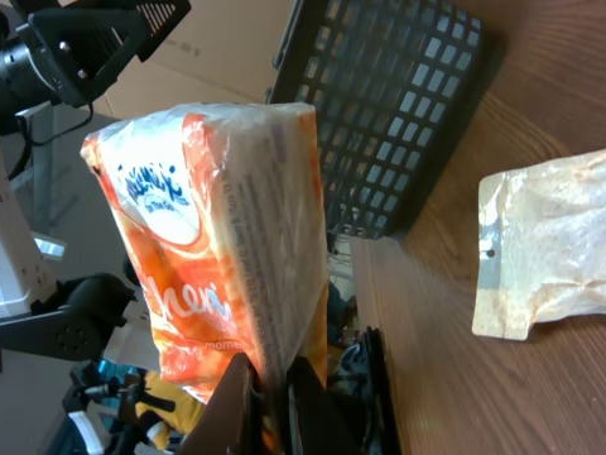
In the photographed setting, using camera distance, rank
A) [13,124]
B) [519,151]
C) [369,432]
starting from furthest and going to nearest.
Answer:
[369,432], [519,151], [13,124]

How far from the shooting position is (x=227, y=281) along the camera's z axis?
7.9cm

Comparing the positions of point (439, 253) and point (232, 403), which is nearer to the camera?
point (232, 403)

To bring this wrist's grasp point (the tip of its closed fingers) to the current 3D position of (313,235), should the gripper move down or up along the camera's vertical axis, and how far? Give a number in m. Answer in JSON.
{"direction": "up", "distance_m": 0.033}

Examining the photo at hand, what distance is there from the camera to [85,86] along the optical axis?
0.969ft

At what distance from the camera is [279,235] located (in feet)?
0.271

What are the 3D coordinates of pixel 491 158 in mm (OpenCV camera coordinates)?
(226, -83, 501)

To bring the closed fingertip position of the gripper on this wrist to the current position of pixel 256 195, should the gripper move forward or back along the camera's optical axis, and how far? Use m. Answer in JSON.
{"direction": "back", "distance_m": 0.019}

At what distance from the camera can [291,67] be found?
509mm

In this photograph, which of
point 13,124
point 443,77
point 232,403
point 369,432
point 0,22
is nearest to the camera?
point 232,403

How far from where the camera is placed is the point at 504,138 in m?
0.488

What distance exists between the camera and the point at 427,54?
52.4cm

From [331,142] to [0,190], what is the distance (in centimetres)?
39.8

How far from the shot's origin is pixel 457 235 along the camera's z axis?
0.517m

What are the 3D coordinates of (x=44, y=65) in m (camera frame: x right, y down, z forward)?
(-0.197, -0.124, 0.301)

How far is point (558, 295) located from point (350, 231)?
1.220ft

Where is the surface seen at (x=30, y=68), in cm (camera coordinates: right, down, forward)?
(-23.2, -13.5, 33.4)

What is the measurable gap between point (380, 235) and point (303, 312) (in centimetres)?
58.6

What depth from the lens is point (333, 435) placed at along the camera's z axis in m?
0.062

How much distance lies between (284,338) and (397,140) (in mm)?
534

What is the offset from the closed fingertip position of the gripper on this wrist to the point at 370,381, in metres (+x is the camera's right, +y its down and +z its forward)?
(0.095, 0.173, 0.463)

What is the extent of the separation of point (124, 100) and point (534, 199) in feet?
2.718

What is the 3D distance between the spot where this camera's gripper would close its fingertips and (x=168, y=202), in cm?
4.7

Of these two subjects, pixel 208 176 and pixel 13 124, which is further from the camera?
pixel 13 124

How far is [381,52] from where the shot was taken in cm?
51.6

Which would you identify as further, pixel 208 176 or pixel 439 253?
pixel 439 253

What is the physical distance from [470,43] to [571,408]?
42.7 cm
